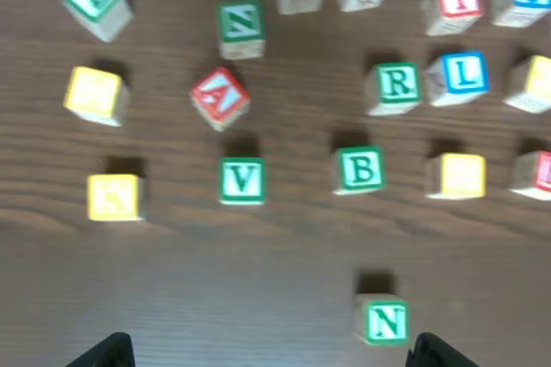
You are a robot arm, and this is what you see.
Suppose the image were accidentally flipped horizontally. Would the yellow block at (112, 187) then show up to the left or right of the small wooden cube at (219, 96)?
right
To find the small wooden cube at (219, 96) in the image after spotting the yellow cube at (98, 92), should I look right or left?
right
